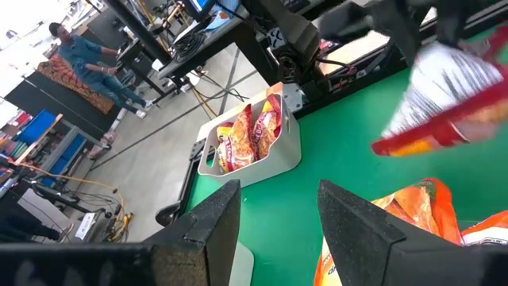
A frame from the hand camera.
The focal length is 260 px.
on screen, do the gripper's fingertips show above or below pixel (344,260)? above
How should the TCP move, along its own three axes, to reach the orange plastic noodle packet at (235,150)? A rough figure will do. left: 0.05m, down: 0.12m, forward: 0.37m
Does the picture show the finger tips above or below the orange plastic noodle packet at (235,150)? below
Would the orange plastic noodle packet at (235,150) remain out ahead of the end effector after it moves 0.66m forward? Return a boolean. false
